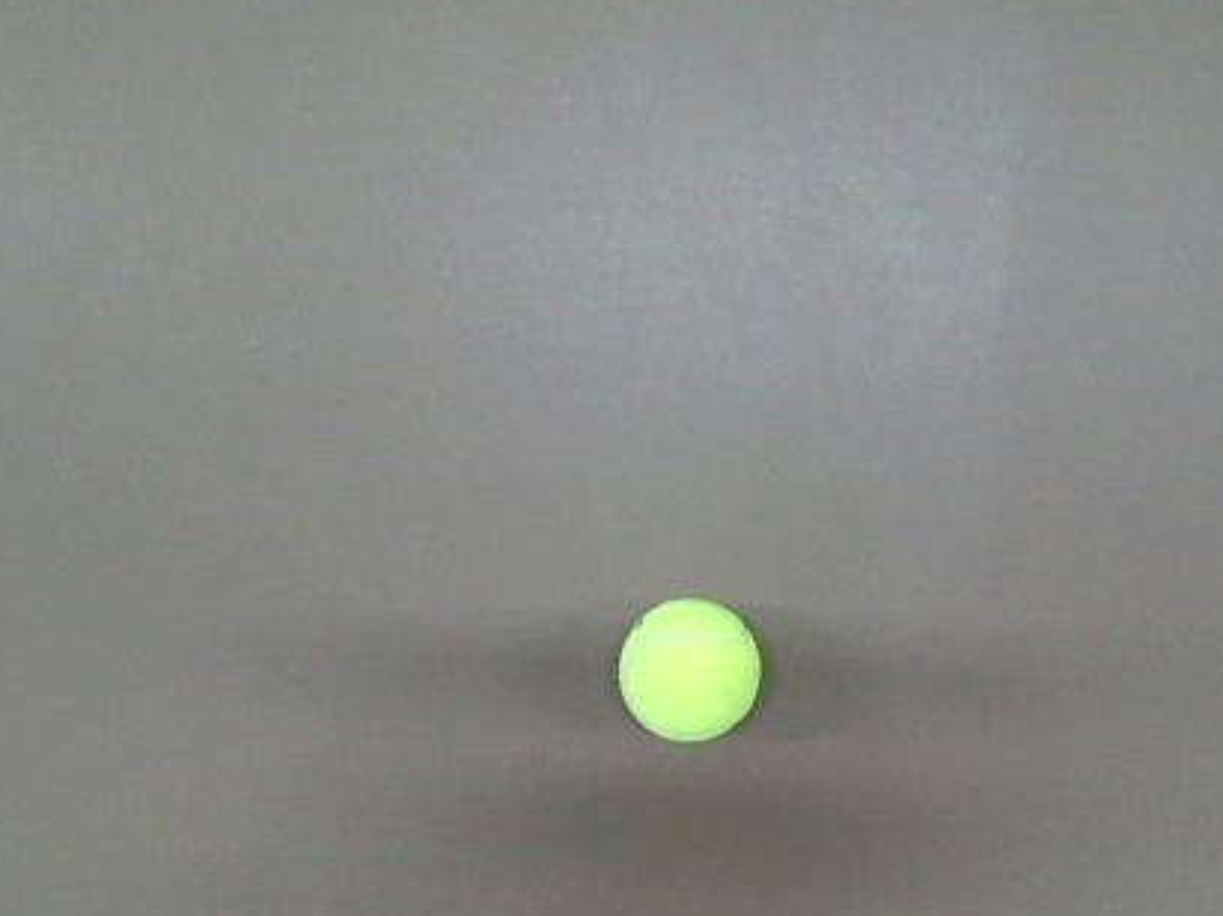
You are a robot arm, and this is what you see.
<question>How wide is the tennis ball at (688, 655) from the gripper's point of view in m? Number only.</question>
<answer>0.057</answer>
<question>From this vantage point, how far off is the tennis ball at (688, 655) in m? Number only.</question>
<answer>0.456</answer>
